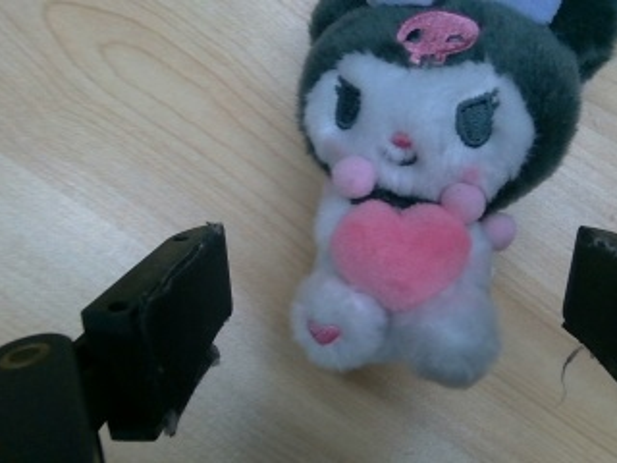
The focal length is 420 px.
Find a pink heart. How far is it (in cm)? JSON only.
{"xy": [400, 249], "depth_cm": 9.2}
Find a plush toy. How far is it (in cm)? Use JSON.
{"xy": [442, 80], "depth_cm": 9.2}
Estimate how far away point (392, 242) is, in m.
0.092
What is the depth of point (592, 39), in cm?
10.9
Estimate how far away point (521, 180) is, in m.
0.103
